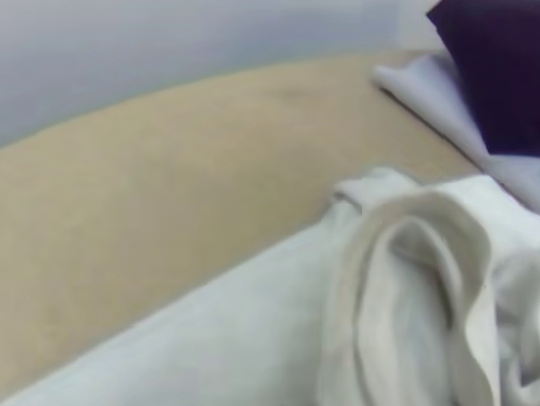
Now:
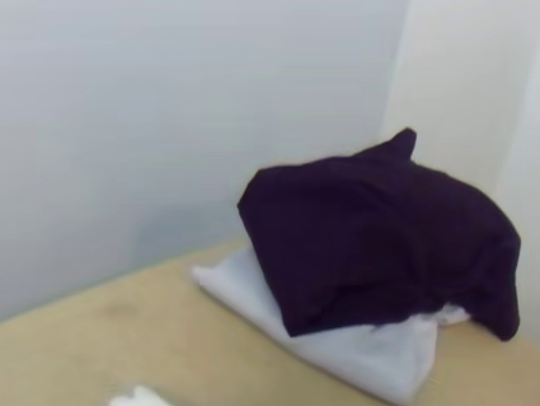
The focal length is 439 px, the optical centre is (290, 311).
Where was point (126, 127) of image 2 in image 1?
out of view
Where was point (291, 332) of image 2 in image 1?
[489, 149]
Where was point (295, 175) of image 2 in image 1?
[508, 1]
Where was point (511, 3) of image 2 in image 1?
out of view
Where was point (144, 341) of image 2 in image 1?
[335, 129]
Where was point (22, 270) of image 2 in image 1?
[144, 52]
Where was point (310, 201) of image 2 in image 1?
[528, 30]
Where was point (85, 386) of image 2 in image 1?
[281, 166]
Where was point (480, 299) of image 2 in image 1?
out of view
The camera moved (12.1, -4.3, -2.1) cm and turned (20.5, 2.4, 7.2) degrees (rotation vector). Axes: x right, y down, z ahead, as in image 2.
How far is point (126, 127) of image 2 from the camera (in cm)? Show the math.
Same point in image 1: out of view, so can't triangulate
Depth ≈ 42.7 cm
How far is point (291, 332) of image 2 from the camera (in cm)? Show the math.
Same point in image 1: (489, 149)
Lens distortion: too large to triangulate
Depth ≈ 32.6 cm
